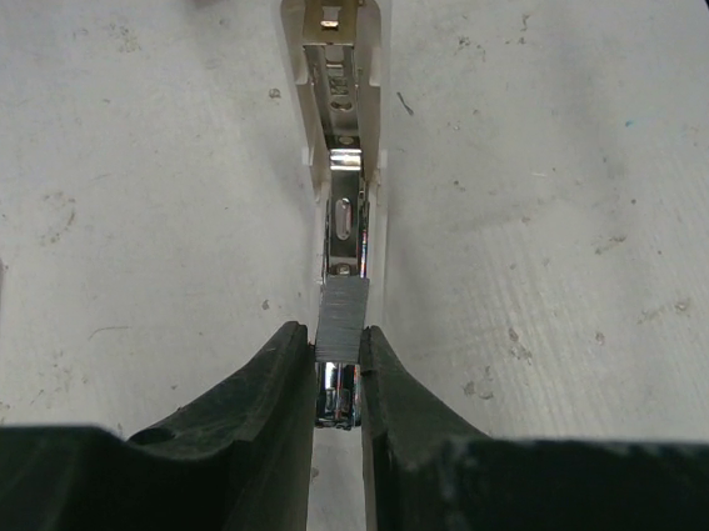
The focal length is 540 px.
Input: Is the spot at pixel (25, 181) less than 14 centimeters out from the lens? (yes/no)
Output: no
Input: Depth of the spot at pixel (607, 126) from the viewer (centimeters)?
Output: Roughly 23.2 centimeters from the viewpoint.
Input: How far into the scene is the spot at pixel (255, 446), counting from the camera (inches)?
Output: It's roughly 2.7 inches from the lens.
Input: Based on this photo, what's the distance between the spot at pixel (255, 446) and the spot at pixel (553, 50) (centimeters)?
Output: That's roughly 23.0 centimeters.
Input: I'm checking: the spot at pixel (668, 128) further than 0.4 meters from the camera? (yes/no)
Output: no
